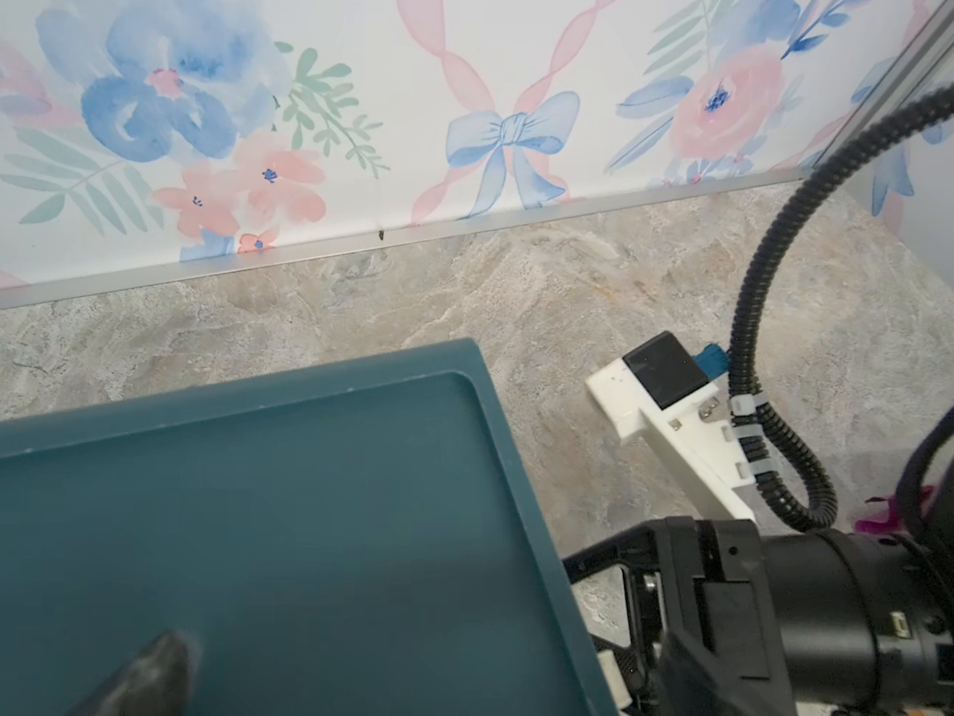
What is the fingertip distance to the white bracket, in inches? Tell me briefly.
6.4 inches, roughly.

